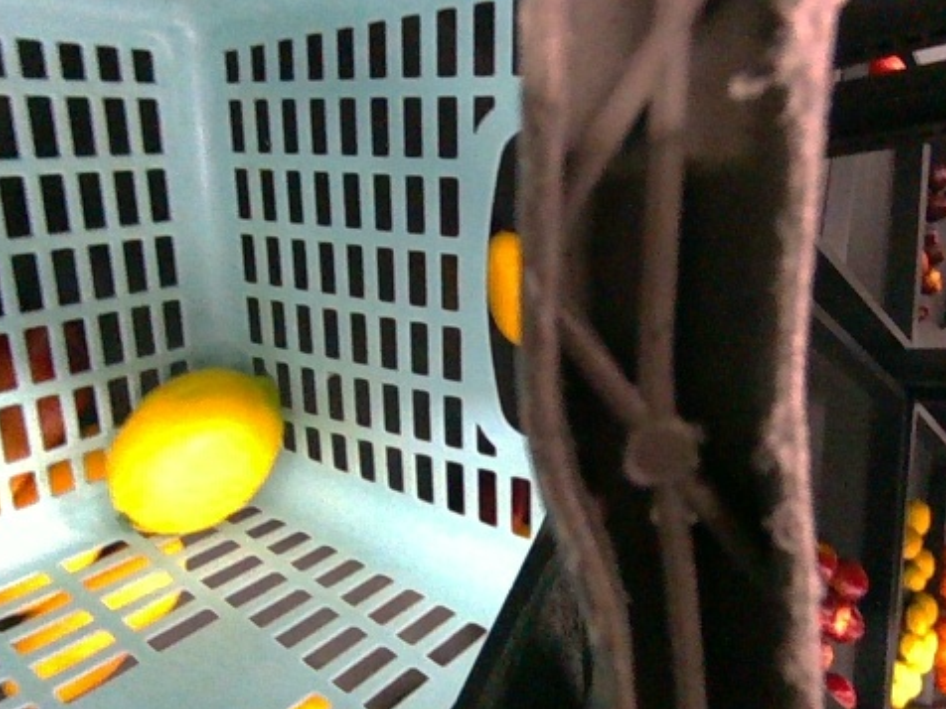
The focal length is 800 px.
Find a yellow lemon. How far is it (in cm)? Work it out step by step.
Position in the image: (195, 449)
Edges: (136, 524), (256, 376)
Size in pixels = sqrt((256 - 136)^2 + (524 - 376)^2) = 191 px
Actual size: about 7.2 cm
Depth = focal length * actual size / size in pixels = 800 * 7.2 / 191 = 30.2 cm
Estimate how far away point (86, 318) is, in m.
0.298
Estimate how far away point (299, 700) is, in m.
0.247
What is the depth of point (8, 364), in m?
0.279
